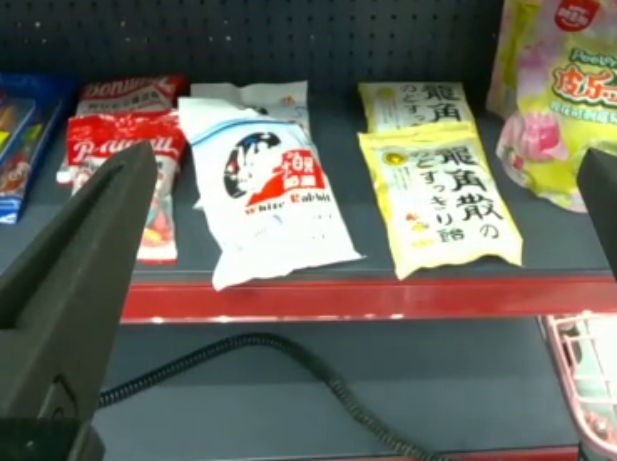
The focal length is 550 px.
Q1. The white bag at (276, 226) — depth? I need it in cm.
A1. The white bag at (276, 226) sits about 47.2 cm away.

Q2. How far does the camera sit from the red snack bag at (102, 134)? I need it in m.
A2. Depth: 0.551 m.

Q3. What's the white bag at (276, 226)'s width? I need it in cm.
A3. I'd say 11.1 cm.

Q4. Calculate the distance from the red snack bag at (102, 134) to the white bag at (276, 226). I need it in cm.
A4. The distance is about 21.6 cm.

